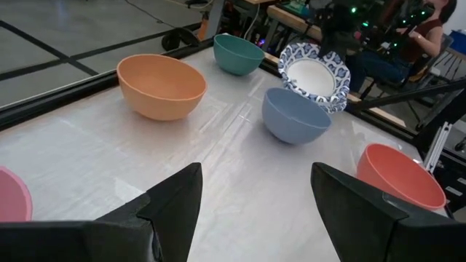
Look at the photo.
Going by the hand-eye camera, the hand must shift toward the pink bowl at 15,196 down.
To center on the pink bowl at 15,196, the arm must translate left.
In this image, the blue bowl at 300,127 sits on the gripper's right.
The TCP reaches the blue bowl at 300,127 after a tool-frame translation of 4.1 inches to the right, 3.1 inches down and 12.0 inches forward.
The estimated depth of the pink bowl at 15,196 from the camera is 8.1 inches.
